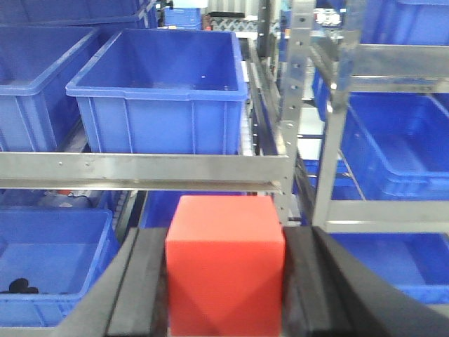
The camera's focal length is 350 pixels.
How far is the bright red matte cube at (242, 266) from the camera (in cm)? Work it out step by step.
Physical size: about 3.1 cm
Opposite edges: (167, 266), (283, 266)
Size in the image = 283 - 167 = 116 px
Distance = focal length * physical size / size in the image = 350 * 3.1 / 116 = 9.4 cm
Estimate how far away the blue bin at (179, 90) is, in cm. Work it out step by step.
Physical size: about 34.2 cm
Opposite edges: (67, 89), (247, 92)
Size in the image = sqrt((247 - 67)^2 + (92 - 89)^2) = 180 px
Distance = focal length * physical size / size in the image = 350 * 34.2 / 180 = 66.5 cm
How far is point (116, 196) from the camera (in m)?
1.351
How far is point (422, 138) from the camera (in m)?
1.160
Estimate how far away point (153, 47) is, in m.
1.069
